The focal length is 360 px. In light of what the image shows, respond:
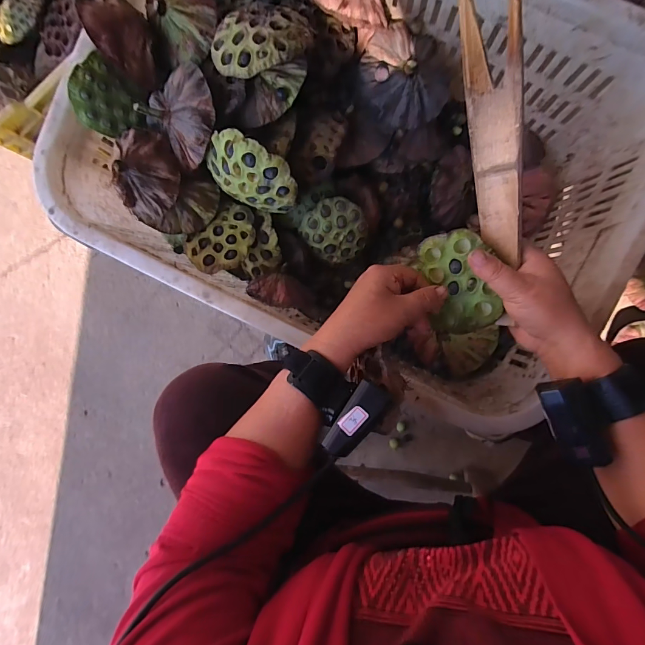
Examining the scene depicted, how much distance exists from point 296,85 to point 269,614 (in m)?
0.513

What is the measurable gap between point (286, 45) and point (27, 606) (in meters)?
1.314

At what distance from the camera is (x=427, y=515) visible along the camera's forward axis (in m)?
0.336

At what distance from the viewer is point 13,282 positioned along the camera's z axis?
87.5 cm

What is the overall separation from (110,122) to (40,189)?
122 millimetres

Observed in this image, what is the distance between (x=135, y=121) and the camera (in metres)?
0.474

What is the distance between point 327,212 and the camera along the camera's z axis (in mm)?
522

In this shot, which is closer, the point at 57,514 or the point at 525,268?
the point at 525,268

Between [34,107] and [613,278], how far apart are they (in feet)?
2.783

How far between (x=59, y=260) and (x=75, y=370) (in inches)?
10.38

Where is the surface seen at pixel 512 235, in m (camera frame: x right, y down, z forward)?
(0.178, -0.081, 0.340)

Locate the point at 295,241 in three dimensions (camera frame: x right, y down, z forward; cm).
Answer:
(-4.0, -11.9, 53.5)

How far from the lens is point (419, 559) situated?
255 mm

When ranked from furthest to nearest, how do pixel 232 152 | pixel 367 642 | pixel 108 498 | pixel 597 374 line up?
pixel 108 498 → pixel 232 152 → pixel 597 374 → pixel 367 642

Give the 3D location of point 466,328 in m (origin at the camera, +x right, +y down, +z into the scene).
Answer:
(0.151, 0.006, 0.382)

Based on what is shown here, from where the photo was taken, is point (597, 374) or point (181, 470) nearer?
point (597, 374)

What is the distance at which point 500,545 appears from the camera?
0.835 feet

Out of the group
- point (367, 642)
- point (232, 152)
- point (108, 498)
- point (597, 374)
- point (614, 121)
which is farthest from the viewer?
point (108, 498)

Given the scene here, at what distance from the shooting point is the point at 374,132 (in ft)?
1.760

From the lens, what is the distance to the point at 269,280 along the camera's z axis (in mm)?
512

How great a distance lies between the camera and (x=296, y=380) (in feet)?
0.992

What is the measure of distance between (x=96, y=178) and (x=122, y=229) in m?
0.082
